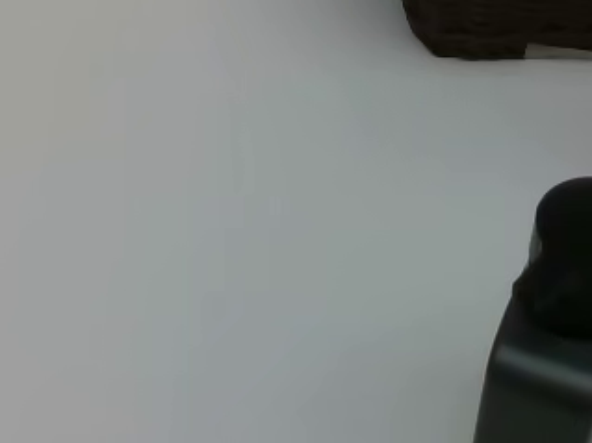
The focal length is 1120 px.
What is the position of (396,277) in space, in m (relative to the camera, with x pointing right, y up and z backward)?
(0.040, -0.022, -0.443)

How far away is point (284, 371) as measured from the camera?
0.417 meters

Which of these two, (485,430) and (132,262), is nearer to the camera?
(485,430)

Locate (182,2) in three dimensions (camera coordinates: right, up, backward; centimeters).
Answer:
(-5.3, 10.3, -54.2)

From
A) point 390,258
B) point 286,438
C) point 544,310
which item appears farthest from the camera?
point 390,258

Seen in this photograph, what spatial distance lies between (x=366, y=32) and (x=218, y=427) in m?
0.213

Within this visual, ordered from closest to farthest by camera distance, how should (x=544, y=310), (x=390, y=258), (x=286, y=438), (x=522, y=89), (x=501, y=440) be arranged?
(x=544, y=310), (x=501, y=440), (x=286, y=438), (x=390, y=258), (x=522, y=89)

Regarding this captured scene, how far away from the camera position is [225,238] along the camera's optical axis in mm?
456

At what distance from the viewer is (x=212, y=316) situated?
17.04 inches

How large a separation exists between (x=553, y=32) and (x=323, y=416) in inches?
8.22

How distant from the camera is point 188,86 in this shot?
0.509m

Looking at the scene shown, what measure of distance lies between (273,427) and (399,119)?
160mm

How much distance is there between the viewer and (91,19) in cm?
53.6

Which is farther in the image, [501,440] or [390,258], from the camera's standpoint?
[390,258]

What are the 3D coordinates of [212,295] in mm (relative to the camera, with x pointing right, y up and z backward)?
(-33, -29, -439)

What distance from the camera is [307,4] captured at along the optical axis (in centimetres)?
54.0

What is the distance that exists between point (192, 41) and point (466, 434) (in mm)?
231

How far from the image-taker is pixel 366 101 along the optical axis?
19.77 inches

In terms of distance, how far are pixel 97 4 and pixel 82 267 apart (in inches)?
6.00

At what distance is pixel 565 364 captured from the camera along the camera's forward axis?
0.293 metres

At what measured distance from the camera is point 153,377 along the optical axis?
41.7cm

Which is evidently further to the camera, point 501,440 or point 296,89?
point 296,89

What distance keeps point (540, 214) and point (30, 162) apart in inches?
10.19
